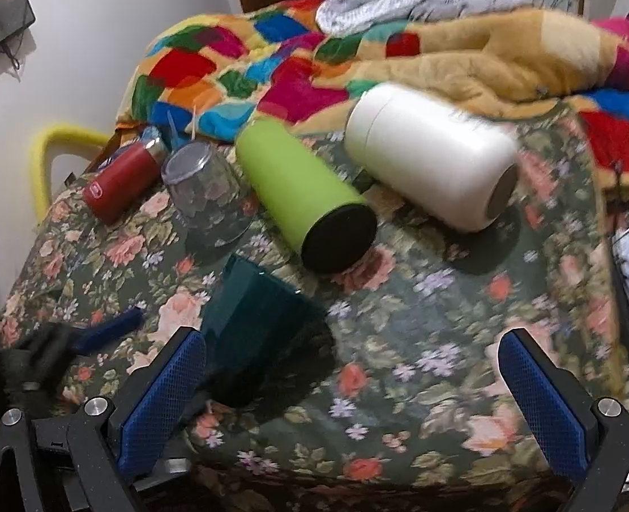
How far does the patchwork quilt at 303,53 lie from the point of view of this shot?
72.6cm
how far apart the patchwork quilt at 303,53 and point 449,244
66.9cm
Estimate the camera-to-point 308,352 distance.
24.8cm
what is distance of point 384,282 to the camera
26.3cm
